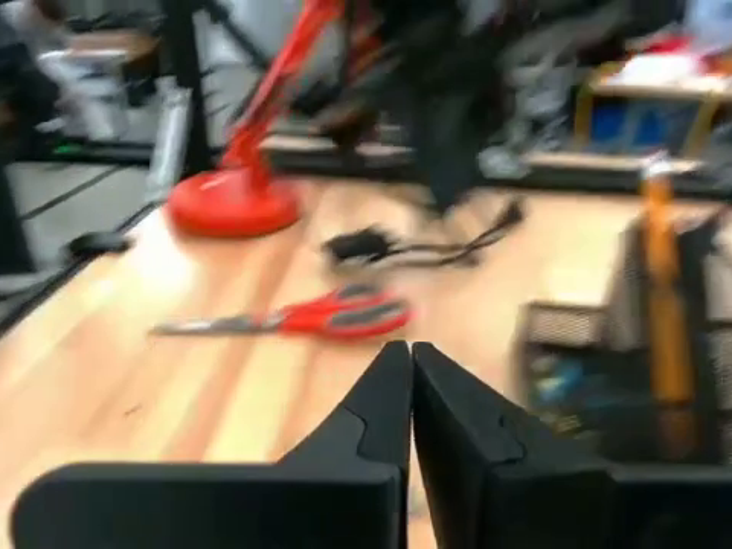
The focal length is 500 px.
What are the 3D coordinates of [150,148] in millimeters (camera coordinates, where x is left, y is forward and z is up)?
(307, 696, 179)

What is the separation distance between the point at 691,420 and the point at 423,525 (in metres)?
0.144

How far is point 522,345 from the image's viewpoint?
0.358 metres

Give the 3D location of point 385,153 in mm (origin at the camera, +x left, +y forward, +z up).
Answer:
(-26, 697, 170)

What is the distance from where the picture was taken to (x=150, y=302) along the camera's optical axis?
0.394 meters

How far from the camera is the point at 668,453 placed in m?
0.250

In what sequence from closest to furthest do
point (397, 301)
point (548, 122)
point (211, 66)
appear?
point (397, 301) → point (211, 66) → point (548, 122)

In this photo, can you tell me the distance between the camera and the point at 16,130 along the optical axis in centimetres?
65.0

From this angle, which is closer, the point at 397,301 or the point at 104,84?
the point at 397,301

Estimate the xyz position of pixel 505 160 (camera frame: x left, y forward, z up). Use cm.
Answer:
(-18.6, 66.3, 15.2)

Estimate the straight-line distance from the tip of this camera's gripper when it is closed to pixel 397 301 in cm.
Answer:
27.7

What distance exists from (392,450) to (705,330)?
0.255 metres

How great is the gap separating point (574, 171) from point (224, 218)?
1.550 feet

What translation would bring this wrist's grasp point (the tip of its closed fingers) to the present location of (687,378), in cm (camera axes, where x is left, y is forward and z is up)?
(-15.4, 14.2, -3.4)

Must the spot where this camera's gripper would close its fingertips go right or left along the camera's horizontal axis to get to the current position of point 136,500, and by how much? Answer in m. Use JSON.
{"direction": "left", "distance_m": 0.026}

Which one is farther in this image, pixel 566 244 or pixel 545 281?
pixel 566 244

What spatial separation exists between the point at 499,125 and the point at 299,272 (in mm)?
243

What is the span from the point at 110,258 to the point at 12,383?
0.168 metres

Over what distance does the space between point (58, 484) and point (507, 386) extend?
1.042ft

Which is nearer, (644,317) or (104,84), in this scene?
(644,317)

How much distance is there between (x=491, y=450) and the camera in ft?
0.201

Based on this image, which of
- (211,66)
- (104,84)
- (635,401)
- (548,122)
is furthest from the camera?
(104,84)

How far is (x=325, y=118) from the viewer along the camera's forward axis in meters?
0.295

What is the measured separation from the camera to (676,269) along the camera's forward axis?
0.913 ft

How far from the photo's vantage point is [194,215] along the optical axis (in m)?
0.495

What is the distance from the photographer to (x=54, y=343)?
1.135 feet

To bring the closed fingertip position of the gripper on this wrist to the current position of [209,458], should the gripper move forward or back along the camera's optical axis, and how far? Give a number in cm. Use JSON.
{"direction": "forward", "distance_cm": 15.7}
